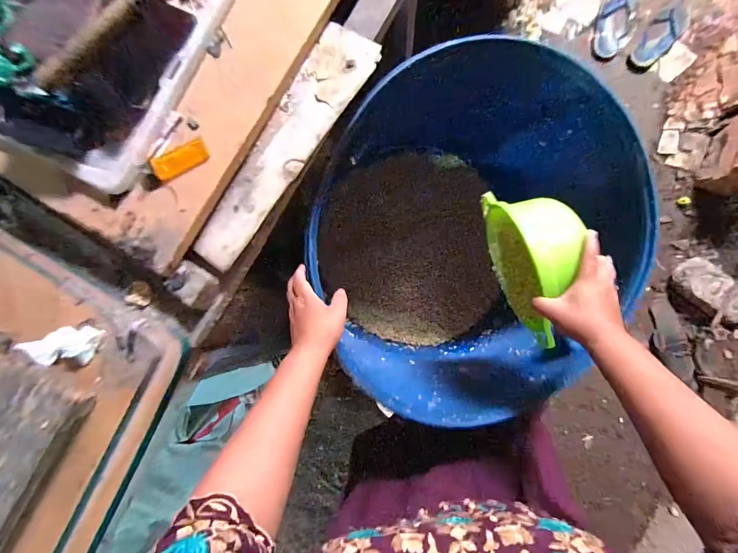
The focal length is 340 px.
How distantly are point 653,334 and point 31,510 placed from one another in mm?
1456

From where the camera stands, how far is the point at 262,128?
1.365 feet

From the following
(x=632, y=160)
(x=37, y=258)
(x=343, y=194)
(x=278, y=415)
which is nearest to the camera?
(x=278, y=415)

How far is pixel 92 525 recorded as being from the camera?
0.402 m

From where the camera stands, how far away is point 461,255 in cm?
106.8

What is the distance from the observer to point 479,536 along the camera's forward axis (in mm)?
249

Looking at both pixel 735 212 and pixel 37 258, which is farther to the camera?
pixel 735 212

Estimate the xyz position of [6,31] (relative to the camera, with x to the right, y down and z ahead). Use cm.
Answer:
(-43.3, -29.4, 41.2)

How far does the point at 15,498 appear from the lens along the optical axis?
1.186 ft

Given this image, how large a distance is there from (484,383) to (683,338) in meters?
0.833

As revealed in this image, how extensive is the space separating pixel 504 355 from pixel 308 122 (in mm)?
627

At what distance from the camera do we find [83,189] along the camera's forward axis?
0.404 meters

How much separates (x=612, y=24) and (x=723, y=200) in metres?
0.688

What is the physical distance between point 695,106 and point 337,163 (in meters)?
1.203

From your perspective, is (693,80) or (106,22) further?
(693,80)

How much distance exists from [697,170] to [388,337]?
1121mm

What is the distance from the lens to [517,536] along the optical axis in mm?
242

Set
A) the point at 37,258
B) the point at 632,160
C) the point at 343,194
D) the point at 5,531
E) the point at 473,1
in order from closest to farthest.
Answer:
the point at 5,531 < the point at 37,258 < the point at 632,160 < the point at 343,194 < the point at 473,1

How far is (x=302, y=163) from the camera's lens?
1.327 ft

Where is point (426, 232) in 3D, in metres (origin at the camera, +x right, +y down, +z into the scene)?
(0.182, -0.137, 1.083)

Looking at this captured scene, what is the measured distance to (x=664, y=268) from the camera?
1085 mm

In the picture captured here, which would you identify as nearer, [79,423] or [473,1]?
[79,423]

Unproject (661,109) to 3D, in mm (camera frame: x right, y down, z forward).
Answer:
(975, -559, 1150)
